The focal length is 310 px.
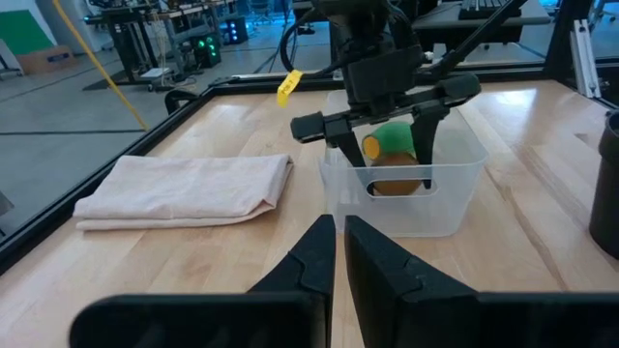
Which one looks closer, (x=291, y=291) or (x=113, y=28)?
(x=291, y=291)

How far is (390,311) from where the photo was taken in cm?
6.3

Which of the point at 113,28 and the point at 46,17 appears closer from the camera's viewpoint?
the point at 113,28

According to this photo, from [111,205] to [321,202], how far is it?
0.232 meters

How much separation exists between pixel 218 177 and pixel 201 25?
14.869ft

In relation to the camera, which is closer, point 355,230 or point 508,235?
point 355,230

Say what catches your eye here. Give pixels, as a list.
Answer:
- clear tupperware (455, 197)

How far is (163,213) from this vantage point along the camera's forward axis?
0.335 meters

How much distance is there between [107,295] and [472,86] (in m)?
0.368

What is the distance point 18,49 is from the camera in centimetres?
470.6

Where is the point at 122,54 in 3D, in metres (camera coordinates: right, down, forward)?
(-2.216, -1.432, 3.627)

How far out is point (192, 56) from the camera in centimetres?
397.2

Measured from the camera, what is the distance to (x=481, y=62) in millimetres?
680

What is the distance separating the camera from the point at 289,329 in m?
0.036

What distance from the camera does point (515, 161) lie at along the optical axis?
1.241 ft

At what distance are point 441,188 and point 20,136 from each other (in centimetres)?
382.4

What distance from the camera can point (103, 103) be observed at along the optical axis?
347.4cm

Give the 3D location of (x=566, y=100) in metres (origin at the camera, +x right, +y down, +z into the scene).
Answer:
(0.428, -0.130, 0.521)
